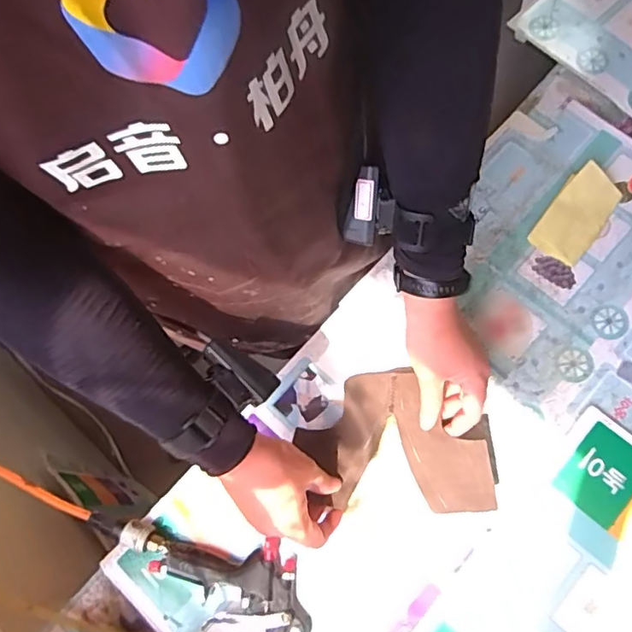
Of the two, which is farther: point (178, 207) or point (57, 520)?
point (57, 520)

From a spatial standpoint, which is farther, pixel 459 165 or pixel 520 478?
pixel 520 478

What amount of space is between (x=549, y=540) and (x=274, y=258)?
40.0 centimetres

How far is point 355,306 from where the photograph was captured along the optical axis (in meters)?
0.643

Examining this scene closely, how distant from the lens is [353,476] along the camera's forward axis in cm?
56.7

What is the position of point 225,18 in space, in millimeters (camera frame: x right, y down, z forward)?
(-39, -131, 253)

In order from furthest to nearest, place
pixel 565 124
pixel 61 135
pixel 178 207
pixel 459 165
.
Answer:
1. pixel 565 124
2. pixel 459 165
3. pixel 178 207
4. pixel 61 135

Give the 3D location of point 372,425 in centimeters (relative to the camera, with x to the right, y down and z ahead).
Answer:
(6.1, 11.7, 57.3)

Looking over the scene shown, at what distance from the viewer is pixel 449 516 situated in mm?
558

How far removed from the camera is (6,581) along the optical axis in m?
0.785

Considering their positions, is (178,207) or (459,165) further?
(459,165)

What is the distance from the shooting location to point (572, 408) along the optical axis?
572 mm

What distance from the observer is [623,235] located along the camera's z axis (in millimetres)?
626

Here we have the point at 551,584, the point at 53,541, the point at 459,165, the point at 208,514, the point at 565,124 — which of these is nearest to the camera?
the point at 459,165

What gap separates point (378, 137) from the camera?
440 mm

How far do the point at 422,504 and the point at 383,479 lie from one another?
48 millimetres

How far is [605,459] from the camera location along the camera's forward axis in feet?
1.801

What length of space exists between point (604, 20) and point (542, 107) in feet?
0.533

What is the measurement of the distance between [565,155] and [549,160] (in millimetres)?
21

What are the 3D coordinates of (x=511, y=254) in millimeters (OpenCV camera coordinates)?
(228, -70, 629)

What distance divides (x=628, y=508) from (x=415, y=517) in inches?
8.55

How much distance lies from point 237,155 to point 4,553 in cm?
78.4

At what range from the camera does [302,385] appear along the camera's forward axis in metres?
0.620
